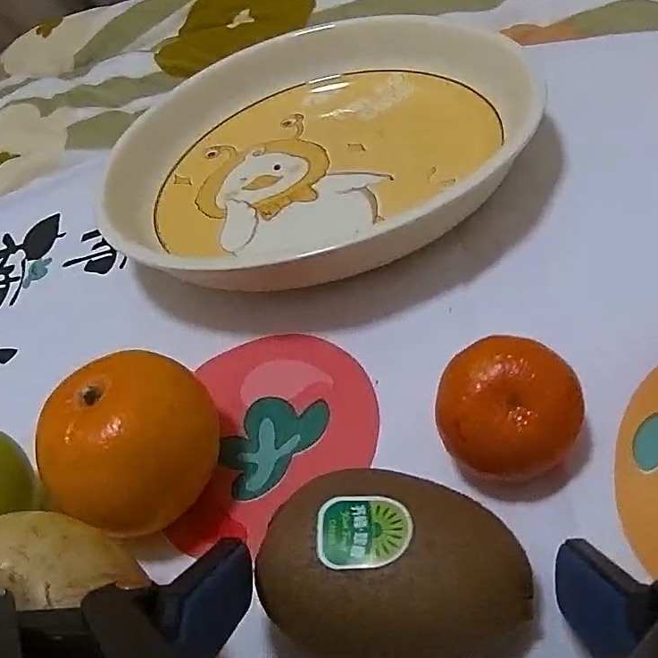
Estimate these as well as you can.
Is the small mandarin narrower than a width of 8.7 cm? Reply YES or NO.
YES
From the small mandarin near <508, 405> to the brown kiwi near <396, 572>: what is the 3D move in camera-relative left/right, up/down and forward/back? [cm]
2.8 left, 3.1 down, 4.3 back
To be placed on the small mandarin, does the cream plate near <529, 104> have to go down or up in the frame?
down
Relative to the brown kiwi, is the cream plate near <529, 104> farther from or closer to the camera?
farther
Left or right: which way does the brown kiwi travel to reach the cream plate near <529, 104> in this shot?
right
